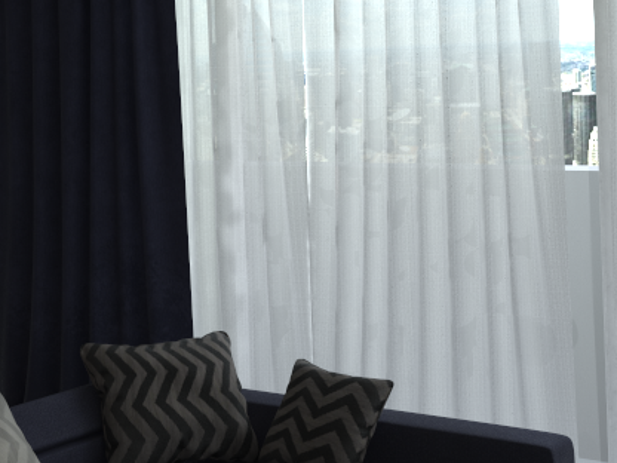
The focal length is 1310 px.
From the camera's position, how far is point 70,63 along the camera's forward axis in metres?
5.95

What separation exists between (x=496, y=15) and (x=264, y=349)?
69.6 inches

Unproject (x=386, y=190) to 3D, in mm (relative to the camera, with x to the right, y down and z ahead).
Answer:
(309, -166, 5293)

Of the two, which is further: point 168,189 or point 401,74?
point 168,189

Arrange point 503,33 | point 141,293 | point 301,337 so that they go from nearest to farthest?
point 503,33 < point 301,337 < point 141,293

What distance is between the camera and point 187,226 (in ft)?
18.8

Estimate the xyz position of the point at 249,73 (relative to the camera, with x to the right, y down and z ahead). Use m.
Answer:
(-0.25, -0.67, 5.56)

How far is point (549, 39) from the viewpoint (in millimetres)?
4805

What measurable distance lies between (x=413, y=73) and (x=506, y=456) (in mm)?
1559

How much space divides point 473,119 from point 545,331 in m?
0.83

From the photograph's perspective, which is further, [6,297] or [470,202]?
[6,297]

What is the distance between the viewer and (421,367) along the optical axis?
206 inches

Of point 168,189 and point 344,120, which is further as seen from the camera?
point 168,189

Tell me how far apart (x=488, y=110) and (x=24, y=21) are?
2417 millimetres

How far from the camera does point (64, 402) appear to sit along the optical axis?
463 cm

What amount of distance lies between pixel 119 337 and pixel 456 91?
203 cm

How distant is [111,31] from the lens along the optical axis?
19.2ft

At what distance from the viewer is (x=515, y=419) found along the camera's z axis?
5100 millimetres

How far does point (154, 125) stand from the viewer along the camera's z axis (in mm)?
5785

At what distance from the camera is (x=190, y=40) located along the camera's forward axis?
5.68m

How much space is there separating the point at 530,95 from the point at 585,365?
101 cm

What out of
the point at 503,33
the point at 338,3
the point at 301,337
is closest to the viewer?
the point at 503,33

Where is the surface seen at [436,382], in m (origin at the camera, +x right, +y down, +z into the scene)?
(0.49, 0.57, 5.25)
